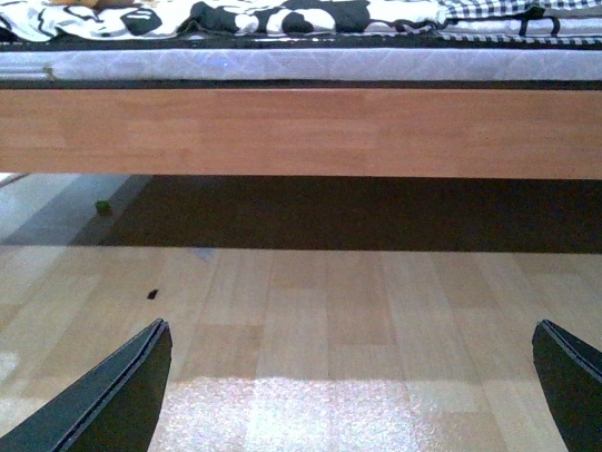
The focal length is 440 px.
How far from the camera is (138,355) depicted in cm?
8.6

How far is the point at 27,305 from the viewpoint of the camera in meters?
0.96

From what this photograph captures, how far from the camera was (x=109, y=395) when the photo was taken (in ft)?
0.25

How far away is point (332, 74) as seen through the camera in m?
0.83

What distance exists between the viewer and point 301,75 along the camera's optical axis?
835mm

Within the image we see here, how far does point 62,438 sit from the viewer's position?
66 millimetres

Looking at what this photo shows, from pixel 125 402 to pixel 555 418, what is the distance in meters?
0.09

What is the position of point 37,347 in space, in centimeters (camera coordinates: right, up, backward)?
(-51.0, -23.6, -85.9)

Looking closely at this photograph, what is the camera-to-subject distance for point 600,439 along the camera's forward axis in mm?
78

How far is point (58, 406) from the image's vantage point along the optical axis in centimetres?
7.3

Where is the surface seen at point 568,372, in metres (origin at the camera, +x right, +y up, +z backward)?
(0.053, -0.029, -0.086)

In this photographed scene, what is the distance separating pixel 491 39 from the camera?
82.9 cm

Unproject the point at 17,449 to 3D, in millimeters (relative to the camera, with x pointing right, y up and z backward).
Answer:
(-41, -32, -64)
